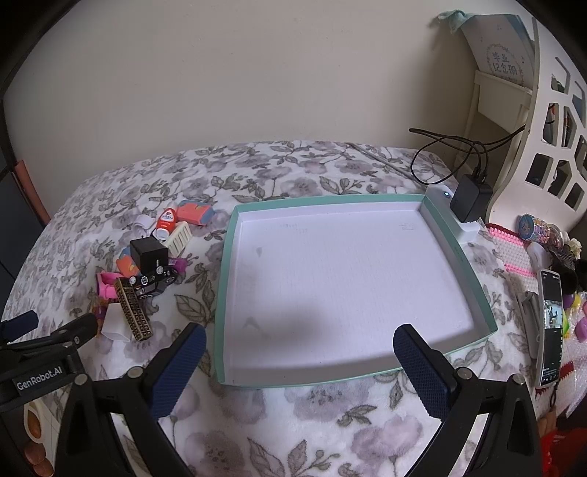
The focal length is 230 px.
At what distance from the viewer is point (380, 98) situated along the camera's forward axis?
16.31 inches

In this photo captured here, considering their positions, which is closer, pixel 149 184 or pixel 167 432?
pixel 167 432

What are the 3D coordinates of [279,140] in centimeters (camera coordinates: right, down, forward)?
(-4.6, -30.0, 51.6)

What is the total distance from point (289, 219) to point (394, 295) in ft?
0.58

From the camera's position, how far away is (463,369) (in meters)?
0.06

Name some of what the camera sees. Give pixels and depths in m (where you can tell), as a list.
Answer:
- white shelf (543, 147)
- phone (550, 327)
- shallow teal-rimmed tray (224, 290): 0.228 m
- black power adapter (471, 196): 0.237 m

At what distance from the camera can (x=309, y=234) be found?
30.0 cm

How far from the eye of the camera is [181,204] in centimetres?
33.3

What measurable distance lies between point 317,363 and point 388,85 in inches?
22.82

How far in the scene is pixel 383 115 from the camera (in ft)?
1.46

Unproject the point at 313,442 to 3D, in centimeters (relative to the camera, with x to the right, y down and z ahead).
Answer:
(1.4, 16.2, 15.0)

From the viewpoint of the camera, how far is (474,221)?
26.8 centimetres

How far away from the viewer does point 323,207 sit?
1.029 feet

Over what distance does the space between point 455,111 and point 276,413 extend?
721 mm

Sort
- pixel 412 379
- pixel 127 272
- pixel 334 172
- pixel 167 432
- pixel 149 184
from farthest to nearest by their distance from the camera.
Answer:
pixel 149 184 → pixel 334 172 → pixel 127 272 → pixel 167 432 → pixel 412 379

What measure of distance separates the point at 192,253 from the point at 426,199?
0.36 m

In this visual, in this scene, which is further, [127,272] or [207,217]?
[207,217]

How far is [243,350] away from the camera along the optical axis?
0.683 ft
